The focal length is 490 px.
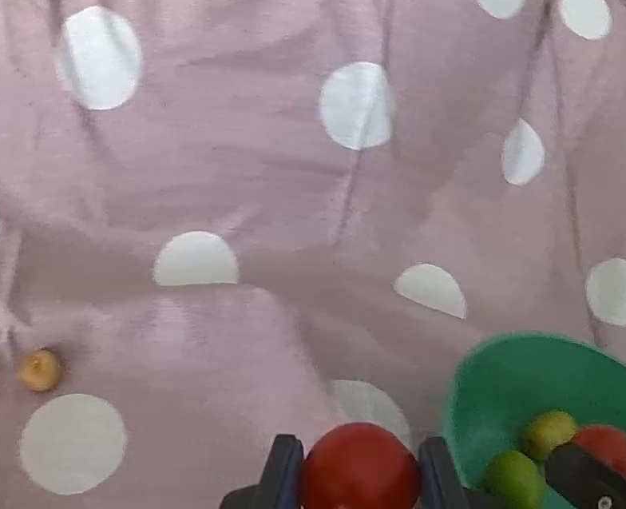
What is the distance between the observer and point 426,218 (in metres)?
0.45

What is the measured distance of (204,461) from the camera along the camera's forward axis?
0.26 m

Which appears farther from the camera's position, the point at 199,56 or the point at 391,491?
the point at 199,56

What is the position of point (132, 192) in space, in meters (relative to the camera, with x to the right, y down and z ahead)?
(-0.136, -0.050, 0.350)

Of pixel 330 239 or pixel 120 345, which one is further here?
pixel 330 239

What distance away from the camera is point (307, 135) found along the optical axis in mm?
372

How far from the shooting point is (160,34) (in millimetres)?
304

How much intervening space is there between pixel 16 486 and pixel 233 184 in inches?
10.24

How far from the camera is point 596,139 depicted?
452 mm

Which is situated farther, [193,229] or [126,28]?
[193,229]

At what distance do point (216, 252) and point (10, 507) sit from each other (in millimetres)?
247

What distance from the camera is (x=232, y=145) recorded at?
357 mm

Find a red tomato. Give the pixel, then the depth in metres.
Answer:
(359, 479), 0.101 metres

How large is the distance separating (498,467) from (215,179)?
11.11 inches

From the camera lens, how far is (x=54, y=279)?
313 millimetres

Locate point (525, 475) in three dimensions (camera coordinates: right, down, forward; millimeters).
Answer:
(126, 129, 249)

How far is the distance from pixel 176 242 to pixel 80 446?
0.18 meters

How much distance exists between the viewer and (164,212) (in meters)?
0.37
